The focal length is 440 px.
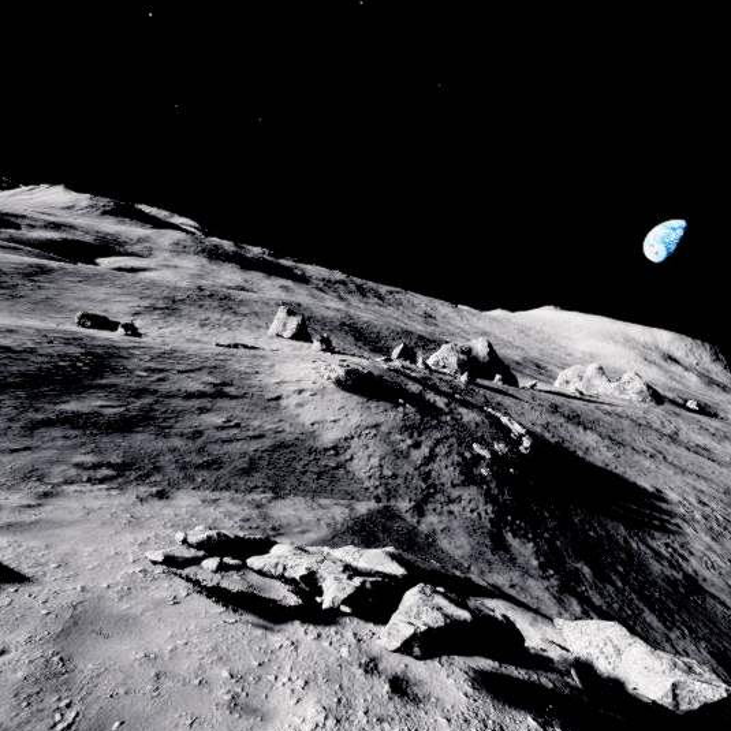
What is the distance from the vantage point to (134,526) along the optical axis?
22.8 ft

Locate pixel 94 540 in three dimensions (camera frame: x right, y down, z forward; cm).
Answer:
(-369, 238, 604)

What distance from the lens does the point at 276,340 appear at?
192 feet

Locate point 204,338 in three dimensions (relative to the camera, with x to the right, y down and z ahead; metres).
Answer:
(-17.55, -2.97, 47.21)

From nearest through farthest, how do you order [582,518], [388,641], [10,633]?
[388,641] → [10,633] → [582,518]

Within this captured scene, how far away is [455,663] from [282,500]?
7.47 m

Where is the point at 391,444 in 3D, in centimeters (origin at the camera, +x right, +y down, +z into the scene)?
(114, 352, 1965)

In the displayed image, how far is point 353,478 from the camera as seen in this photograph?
50.5 feet

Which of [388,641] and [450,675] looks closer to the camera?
[388,641]

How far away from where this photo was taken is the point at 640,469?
34.2 meters

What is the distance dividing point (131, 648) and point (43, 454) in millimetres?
7088

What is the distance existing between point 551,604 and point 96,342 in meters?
21.4

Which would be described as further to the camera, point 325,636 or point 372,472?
point 372,472

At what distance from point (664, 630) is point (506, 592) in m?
5.52

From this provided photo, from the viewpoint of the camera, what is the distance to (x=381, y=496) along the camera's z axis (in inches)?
586

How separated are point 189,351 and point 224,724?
2420cm

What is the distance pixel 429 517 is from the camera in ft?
47.9

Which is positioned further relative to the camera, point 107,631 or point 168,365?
point 168,365

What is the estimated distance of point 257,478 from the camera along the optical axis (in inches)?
484

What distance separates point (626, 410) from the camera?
66.7 meters

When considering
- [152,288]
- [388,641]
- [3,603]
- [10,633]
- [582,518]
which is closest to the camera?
[388,641]

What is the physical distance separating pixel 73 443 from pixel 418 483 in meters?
11.6

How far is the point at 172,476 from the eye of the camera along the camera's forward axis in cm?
1062
